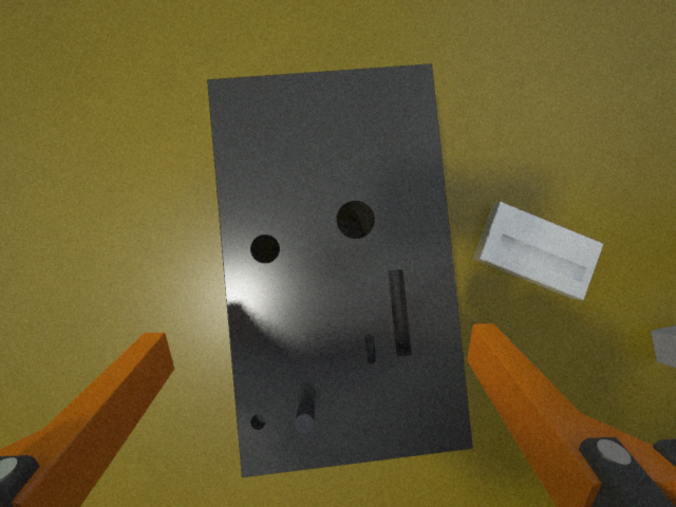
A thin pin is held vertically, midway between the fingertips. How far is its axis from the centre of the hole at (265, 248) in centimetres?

4 centimetres

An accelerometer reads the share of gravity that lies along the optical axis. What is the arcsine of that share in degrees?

87 degrees

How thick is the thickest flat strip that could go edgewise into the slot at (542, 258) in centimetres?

1 centimetre

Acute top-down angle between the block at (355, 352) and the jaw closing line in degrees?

86 degrees

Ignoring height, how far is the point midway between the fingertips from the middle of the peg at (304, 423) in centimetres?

4 centimetres

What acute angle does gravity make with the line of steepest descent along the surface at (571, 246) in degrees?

90 degrees

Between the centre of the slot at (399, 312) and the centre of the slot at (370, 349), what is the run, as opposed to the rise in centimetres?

2 centimetres

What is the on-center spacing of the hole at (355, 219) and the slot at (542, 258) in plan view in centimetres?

12 centimetres

